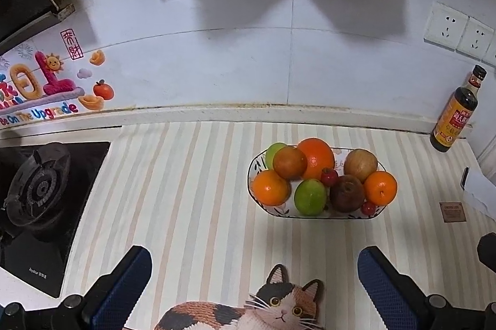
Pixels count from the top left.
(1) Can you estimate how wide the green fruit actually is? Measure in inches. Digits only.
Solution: 2.2
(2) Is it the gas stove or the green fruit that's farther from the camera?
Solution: gas stove
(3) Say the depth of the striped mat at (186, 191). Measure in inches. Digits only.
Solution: 19.1
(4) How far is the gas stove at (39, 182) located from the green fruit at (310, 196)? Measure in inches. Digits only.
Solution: 26.1
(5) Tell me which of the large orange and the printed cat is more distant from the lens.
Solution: large orange
